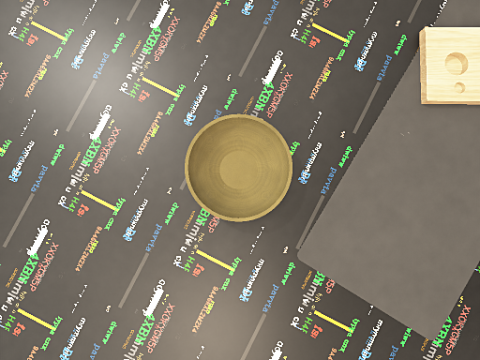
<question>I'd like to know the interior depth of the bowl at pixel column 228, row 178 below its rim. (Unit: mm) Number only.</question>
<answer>35</answer>
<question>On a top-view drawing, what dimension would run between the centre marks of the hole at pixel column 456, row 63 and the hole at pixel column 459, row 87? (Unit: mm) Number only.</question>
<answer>31</answer>
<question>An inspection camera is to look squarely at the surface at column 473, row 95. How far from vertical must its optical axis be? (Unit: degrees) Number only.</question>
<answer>0</answer>
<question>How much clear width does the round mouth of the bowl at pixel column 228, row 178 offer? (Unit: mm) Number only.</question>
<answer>119</answer>
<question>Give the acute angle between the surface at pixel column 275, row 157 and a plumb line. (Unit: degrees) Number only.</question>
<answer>47</answer>
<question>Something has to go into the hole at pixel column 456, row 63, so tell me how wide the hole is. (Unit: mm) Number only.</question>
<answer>30</answer>
